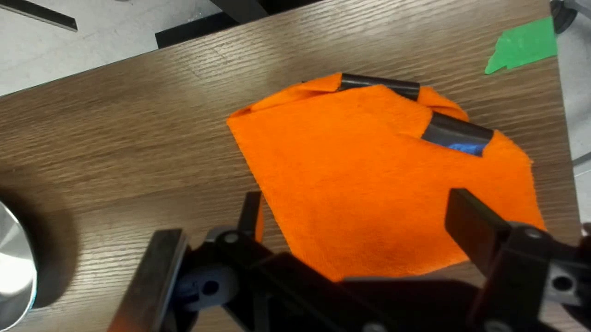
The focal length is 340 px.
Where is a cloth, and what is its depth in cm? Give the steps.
Location: (356, 180)
Edge pixels: (357, 88), (431, 270)
Apparent size = √((431 - 357)² + (270 - 88)²) = 196 px
True size ≈ 13.7 cm
Distance from the camera = focal length · true size / apparent size = 340 · 13.7 / 196 = 23.8 cm
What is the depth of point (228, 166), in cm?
26.0
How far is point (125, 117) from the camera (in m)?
0.269
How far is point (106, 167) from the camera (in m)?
0.278
